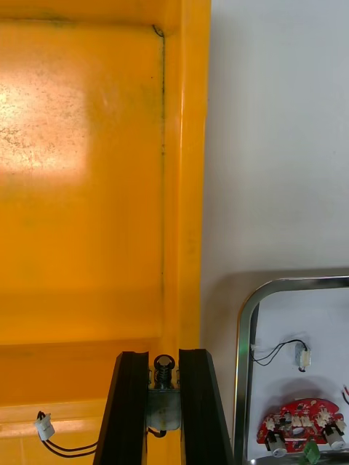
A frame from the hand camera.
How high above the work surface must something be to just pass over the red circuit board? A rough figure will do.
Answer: 16 millimetres
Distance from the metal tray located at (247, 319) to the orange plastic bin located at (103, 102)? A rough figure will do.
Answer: 216 millimetres
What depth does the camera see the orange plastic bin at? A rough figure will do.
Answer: 224 millimetres
